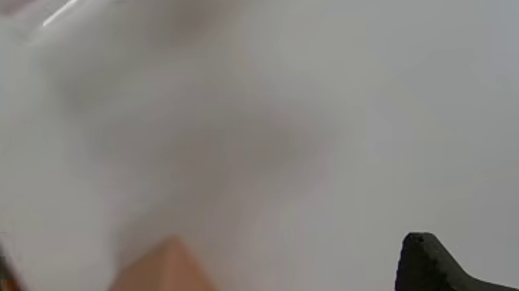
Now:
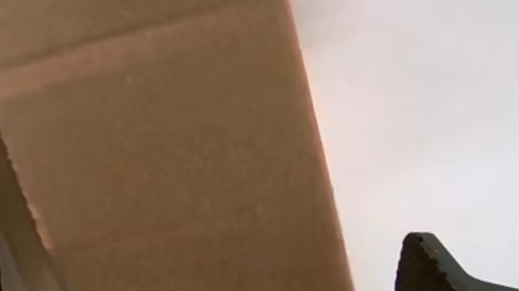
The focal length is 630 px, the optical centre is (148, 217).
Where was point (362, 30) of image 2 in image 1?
[323, 281]
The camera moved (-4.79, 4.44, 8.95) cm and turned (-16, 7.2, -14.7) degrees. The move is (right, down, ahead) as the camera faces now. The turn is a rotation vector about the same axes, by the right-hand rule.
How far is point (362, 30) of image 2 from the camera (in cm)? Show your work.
Match in image 1: (323, 281)
Lens distortion: small
Corrected for the turn = (323, 281) rotated by (16, -7.2, 14.7) degrees = (242, 138)
Shift in x = 242 - 362 = -120 px
Pixels from centre = 242 - 148 = 94 px
Depth = (focal length * move right - pixels from centre * move ahead) / shift = (630 * (-4.79) - 94 * 8.95) / (-120) = (-3017.7 - 841.3) / (-120) = -3859 / (-120) = 32.2 cm
